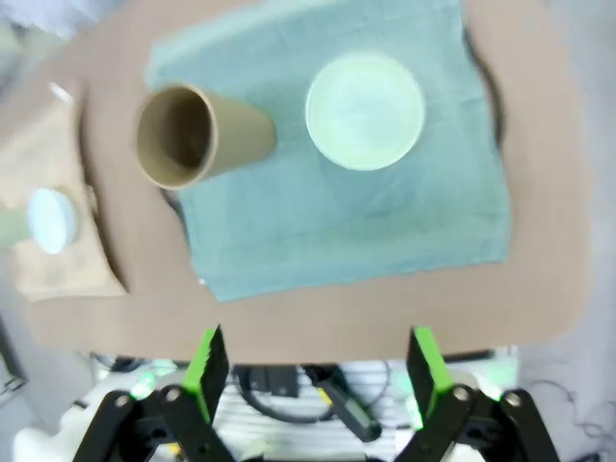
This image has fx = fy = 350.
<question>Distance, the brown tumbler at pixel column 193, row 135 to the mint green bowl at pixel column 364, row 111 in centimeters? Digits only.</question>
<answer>18.1</answer>
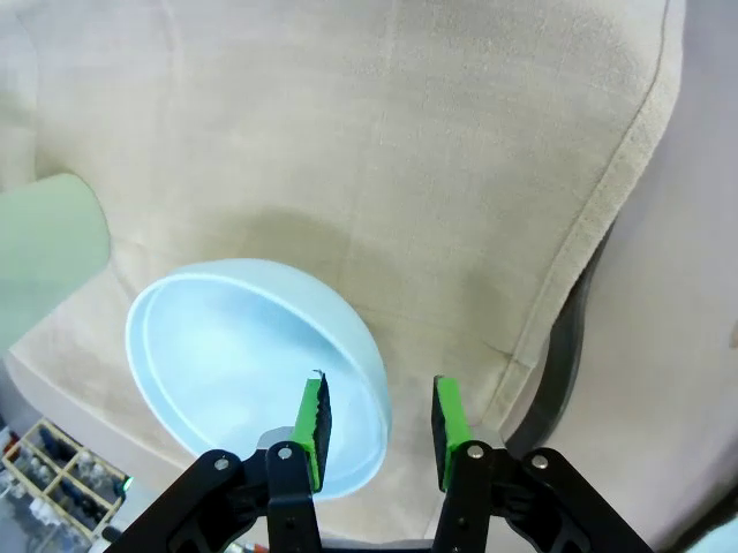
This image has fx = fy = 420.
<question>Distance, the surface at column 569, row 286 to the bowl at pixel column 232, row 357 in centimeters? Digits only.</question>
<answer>13.5</answer>
